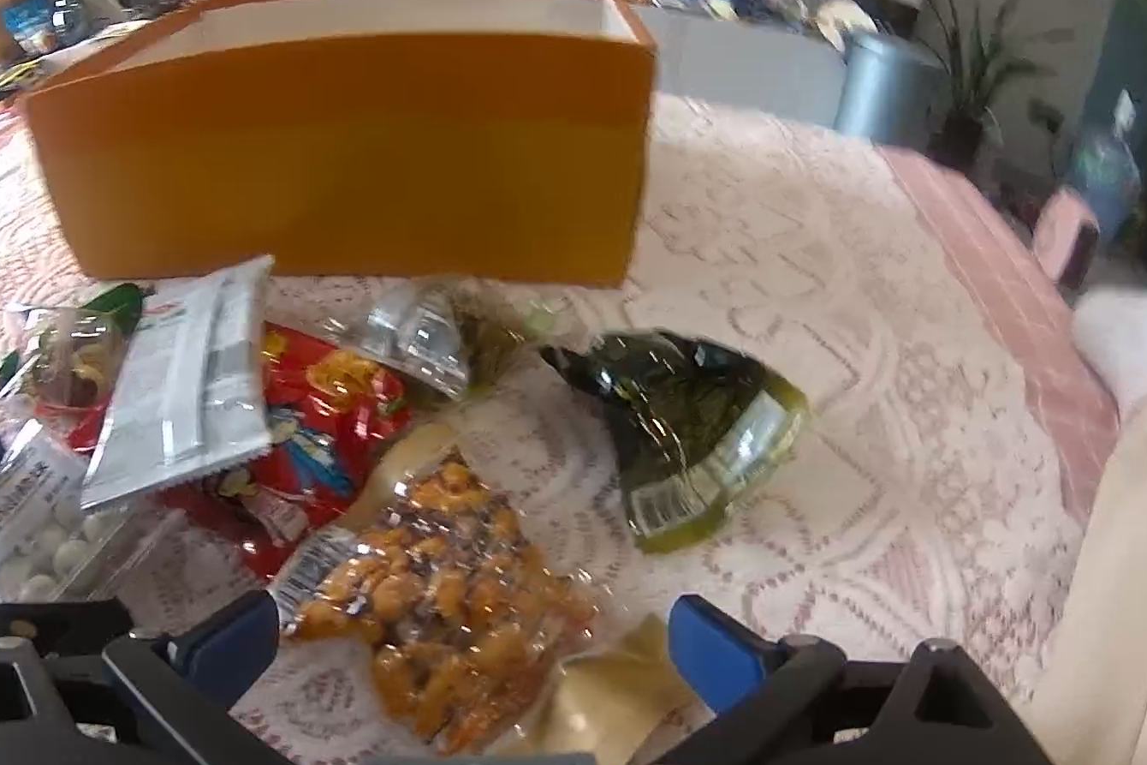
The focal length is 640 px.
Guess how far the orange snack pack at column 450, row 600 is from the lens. about 0.16 m
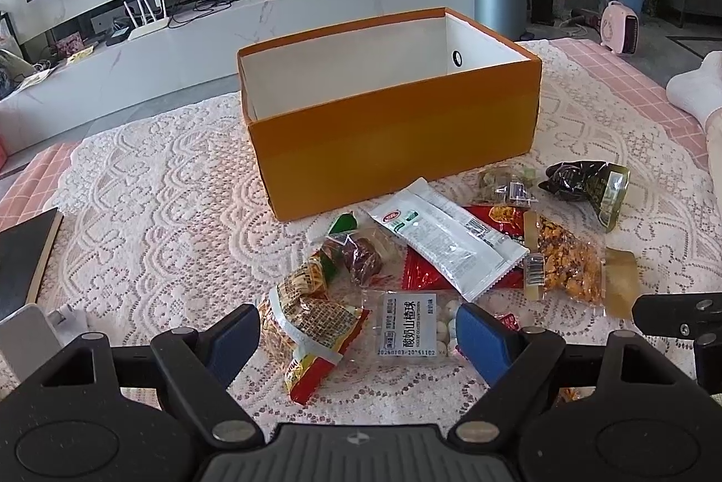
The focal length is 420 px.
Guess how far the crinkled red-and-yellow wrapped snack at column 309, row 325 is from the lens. about 0.27 m
